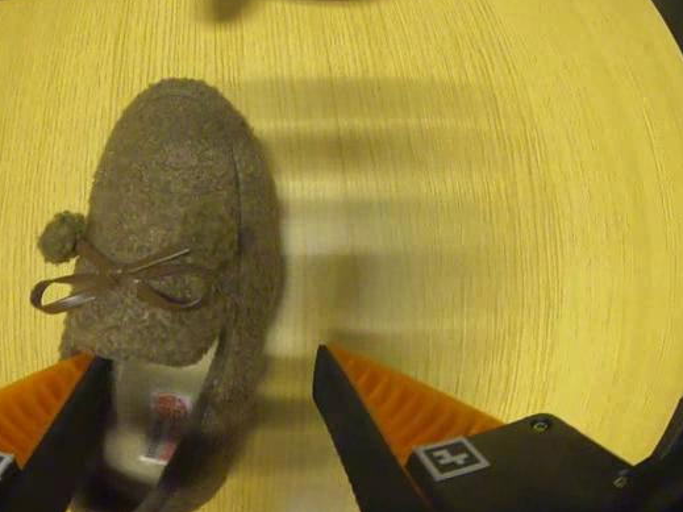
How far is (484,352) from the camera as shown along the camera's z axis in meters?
0.221

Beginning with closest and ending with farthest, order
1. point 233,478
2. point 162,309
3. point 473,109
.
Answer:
point 162,309 < point 233,478 < point 473,109

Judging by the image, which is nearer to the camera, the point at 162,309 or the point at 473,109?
the point at 162,309

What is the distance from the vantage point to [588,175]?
238 millimetres

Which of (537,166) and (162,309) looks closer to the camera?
(162,309)

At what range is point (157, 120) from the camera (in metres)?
0.150

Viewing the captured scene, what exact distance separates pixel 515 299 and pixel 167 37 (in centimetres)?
26.8

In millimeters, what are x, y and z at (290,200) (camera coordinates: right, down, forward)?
(-26, -32, 215)

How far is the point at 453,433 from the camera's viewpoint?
0.102 m

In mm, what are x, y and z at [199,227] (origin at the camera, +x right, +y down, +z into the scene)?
(-49, -11, 144)

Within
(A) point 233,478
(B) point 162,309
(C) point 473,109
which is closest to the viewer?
(B) point 162,309

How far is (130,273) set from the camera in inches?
5.22

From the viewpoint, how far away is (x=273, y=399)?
0.208 metres

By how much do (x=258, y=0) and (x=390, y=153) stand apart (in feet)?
0.462

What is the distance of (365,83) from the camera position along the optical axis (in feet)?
0.740

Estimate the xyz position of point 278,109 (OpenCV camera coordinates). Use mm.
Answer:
(-32, -90, 218)

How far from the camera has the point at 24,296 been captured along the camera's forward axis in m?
0.194

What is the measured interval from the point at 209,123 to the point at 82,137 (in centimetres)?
10.8

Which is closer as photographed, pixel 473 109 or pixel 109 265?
pixel 109 265

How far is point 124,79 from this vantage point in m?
0.210

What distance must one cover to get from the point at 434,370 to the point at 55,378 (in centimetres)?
17.5

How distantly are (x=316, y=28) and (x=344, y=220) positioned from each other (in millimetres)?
135

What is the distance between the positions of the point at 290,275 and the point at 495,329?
0.116 m
